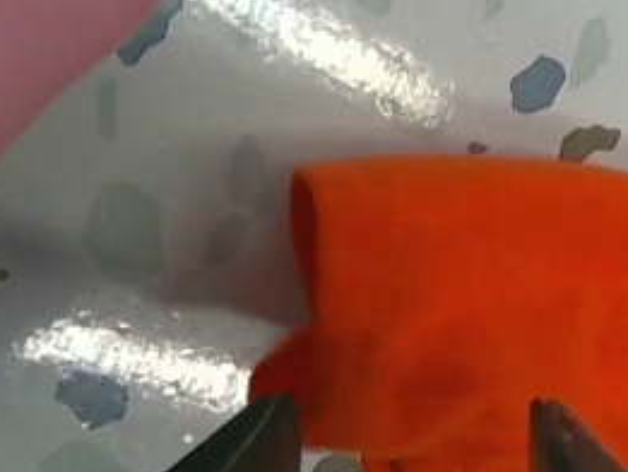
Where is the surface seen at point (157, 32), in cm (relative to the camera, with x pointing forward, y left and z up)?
(17.2, 2.7, 3.6)

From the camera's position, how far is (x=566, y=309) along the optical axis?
0.658 feet

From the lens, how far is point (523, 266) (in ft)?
0.634

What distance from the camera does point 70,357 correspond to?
0.598ft

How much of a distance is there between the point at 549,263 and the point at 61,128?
100 mm

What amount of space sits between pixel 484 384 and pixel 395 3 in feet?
0.264

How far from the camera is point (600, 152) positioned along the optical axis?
0.728ft

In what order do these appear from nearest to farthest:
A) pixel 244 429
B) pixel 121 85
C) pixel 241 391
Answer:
pixel 244 429 → pixel 121 85 → pixel 241 391

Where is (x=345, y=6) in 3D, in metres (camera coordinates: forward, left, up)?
(0.185, -0.007, 0.045)

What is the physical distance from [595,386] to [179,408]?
0.310 feet

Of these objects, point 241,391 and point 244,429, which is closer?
point 244,429

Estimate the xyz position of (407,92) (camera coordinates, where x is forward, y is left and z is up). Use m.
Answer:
(0.196, -0.020, 0.030)

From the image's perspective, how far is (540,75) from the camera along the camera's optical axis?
0.684ft

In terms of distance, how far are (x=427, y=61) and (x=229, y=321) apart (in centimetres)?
6.7

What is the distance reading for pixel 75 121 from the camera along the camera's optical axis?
0.561ft

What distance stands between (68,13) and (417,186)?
87mm

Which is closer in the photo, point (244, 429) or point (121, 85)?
point (244, 429)

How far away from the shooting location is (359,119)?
19.3 centimetres

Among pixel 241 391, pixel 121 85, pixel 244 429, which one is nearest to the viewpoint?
pixel 244 429

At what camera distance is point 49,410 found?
0.183 meters

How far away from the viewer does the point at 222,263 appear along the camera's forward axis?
0.189 metres

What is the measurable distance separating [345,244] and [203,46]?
4.4cm
